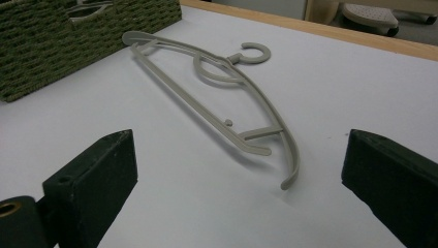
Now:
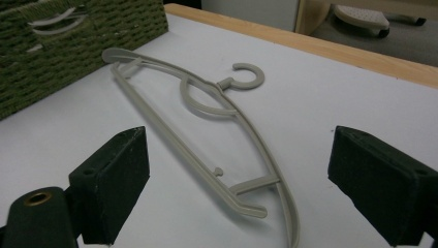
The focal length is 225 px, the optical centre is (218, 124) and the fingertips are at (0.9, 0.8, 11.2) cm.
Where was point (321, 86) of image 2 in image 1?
[324, 60]
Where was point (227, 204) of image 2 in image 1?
[236, 148]
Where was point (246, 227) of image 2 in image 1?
[252, 168]
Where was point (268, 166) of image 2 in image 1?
[273, 119]
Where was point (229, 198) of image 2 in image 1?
[238, 141]
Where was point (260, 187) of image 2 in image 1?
[266, 135]
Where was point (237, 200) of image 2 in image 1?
[245, 142]
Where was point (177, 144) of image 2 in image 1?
[191, 104]
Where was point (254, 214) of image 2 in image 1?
[260, 152]
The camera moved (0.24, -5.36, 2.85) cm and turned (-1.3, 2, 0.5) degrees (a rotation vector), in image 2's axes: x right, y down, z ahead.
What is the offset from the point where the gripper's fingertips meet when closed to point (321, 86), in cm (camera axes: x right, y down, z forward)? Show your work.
Same point in image 1: (324, 60)
Lens distortion: small
With the camera's turn undone = (324, 60) rotated by (1.3, -2, -0.5) degrees = (315, 55)
Disparity in y = 55 - 86 = -31 px
Pixels from centre = 55 - 124 = -69 px
Depth = (focal length * move down - pixels from centre * move ahead) / disparity = (225 * (-5.36) - (-69) * 2.85) / (-31) = (-1206 - (-196.65)) / (-31) = -1009.35 / (-31) = 32.6 cm
Right of the camera ≈ 15.1 cm
Down from the camera ≈ -5.6 cm
Offset = (right, down, depth) - fingertips = (15.1, -5.6, 32.6) - (0.9, 0.8, 11.2) = (14.2, -6.4, 21.4) cm
Between the fingers? no
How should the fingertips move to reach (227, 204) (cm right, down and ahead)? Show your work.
Same point in image 1: (236, 148)
Lens distortion: small
With the camera's turn undone = (236, 148) rotated by (1.3, -2, -0.5) degrees = (228, 143)
Disparity in y = 143 - 204 = -61 px
Pixels from centre = 143 - 124 = 19 px
Depth = (focal length * move down - pixels from centre * move ahead) / disparity = (225 * (-5.36) - 19 * 2.85) / (-61) = (-1206 - 54.15) / (-61) = -1260.15 / (-61) = 20.7 cm
Right of the camera = (x - centre x) * depth / focal length = (227 - 218) * 20.7 / 225 = 0.8 cm
Down from the camera = (y - centre y) * depth / focal length = (204 - 124) * 20.7 / 225 = 7.4 cm
Offset = (right, down, depth) - fingertips = (0.8, 7.4, 20.7) - (0.9, 0.8, 11.2) = (-0.1, 6.6, 9.5) cm
Between the fingers? no
